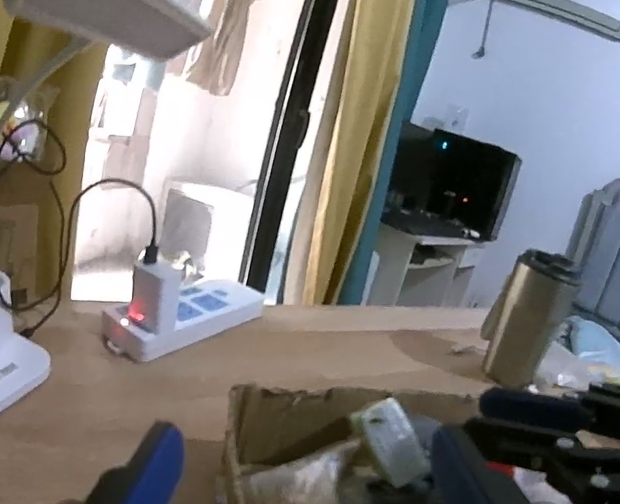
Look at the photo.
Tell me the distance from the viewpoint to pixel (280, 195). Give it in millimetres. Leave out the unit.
1343
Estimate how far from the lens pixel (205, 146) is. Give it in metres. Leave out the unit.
2.126
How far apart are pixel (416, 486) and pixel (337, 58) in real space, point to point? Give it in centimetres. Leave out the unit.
108.9
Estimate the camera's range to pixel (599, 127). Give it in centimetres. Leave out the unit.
176.8
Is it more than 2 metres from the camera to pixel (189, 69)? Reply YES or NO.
NO
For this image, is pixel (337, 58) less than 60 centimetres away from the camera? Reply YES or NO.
NO
